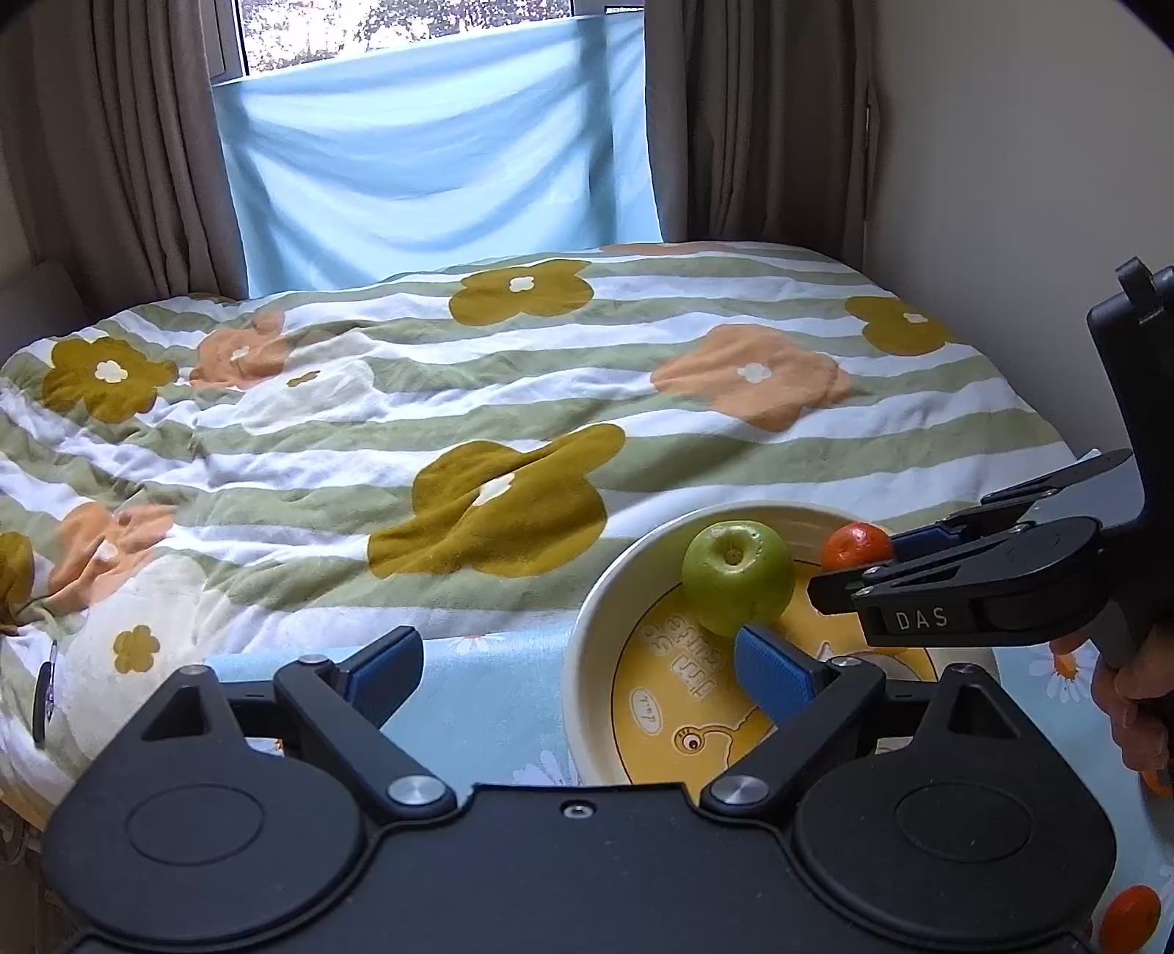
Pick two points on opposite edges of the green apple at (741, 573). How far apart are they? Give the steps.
True size: about 5.1 cm
Endpoints: (685, 596), (789, 554)
Size in pixels = sqrt((789 - 685)^2 + (596 - 554)^2) = 112 px
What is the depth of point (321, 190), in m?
1.13
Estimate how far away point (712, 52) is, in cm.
90.8
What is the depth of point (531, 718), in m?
0.24
